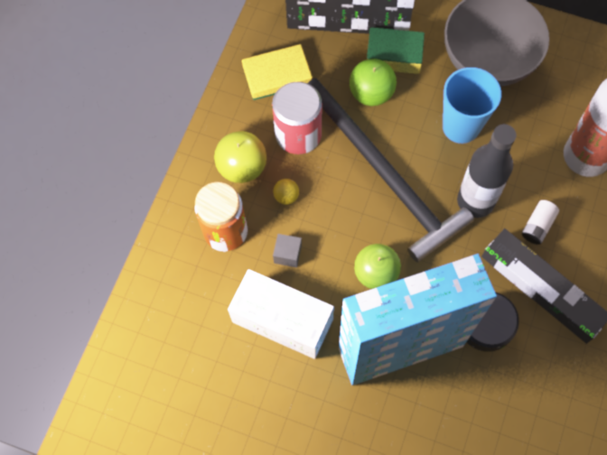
The spot at pixel <359, 285>: less than 2 m from camera? yep
what is distance of the box seen at <546, 286> to the camera
No need to be exact. 1.3 m from the camera.
Next, the distance between the cup seen at <469, 100> and the box seen at <546, 286>. No need to be exact. approx 0.3 m
What is the distance between the camera and the sponge seen at <275, 70>? No need to be exact. Around 1.5 m.
Checking: how far is the cup seen at <469, 100> from my camera right now? No need to be exact. The camera is 1.4 m from the cup seen at <469, 100>.
What's the depth of the spot at pixel <486, 314> in this frame? No need to be exact. That's 1.3 m.
